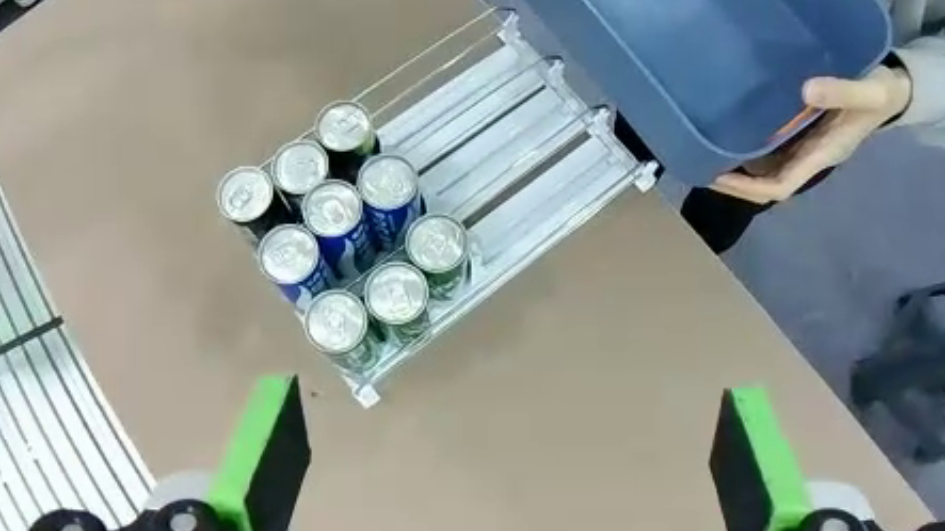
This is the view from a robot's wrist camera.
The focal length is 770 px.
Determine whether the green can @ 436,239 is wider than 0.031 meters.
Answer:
yep
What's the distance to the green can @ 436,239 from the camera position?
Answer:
I'd say 0.631 meters.
